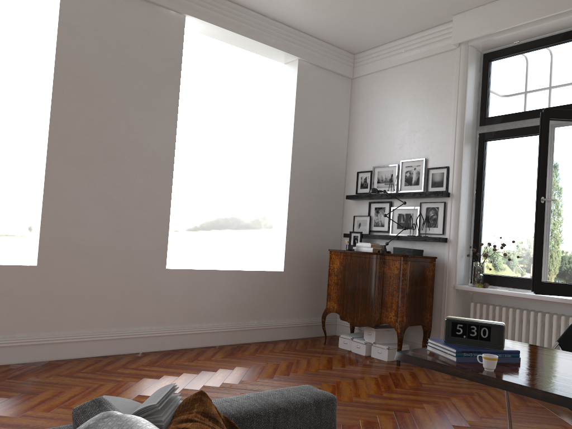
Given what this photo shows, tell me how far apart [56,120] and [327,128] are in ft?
11.5

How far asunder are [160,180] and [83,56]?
1.39 m

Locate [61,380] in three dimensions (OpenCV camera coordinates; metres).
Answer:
(-1.83, 1.26, 4.03)

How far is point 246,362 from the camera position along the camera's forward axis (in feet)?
16.6

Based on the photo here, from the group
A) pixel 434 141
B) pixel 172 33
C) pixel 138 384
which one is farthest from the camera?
pixel 434 141

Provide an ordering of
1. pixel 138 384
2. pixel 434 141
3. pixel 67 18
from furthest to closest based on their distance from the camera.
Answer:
pixel 434 141 → pixel 67 18 → pixel 138 384

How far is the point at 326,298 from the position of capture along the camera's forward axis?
6.28 meters

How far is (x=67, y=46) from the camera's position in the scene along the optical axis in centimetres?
467

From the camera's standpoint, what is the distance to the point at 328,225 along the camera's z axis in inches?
270

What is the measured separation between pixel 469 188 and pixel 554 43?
1.72 metres

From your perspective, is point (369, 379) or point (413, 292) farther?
point (413, 292)

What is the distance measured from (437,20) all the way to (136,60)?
3.49 m

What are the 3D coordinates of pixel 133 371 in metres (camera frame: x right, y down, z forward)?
(-1.37, 1.31, 4.45)

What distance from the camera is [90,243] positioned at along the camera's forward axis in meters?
4.83

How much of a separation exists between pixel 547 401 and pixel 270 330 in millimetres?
4575

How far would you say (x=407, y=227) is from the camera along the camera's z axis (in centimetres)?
612

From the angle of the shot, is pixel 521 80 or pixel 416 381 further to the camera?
pixel 521 80

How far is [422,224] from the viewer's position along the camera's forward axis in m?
5.96

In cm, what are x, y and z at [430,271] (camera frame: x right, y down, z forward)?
(165, 52, 566)

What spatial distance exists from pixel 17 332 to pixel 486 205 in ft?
16.4

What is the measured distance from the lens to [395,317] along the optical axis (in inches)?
213

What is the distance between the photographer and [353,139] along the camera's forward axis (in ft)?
22.9

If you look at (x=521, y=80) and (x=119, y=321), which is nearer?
(x=119, y=321)
